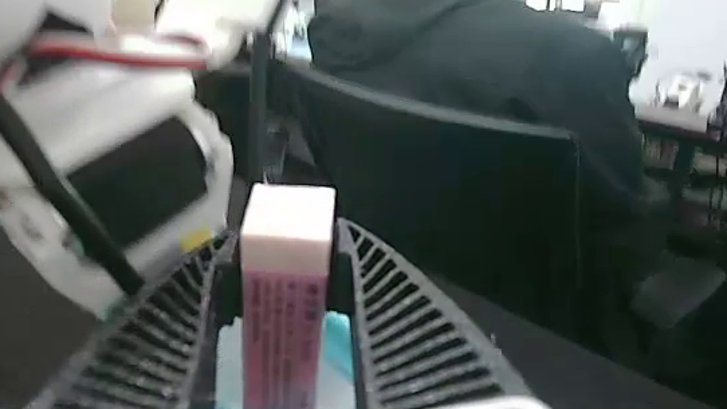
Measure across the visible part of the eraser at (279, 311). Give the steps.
True span ≈ 1.6 cm
Endpoints: (242, 309), (324, 315)
Span in pixels = √((324 − 242)² + (315 − 309)²) = 82 px
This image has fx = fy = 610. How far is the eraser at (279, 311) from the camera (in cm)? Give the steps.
Distance = focal length × true span ÷ span in pixels = 610 × 1.6 ÷ 82 = 11.9 cm
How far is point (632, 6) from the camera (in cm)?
232.1
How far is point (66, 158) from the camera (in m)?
0.121
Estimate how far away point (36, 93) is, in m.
0.124
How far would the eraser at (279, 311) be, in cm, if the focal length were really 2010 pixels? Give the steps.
Distance = focal length × true span ÷ span in pixels = 2010 × 1.6 ÷ 82 = 39.2 cm
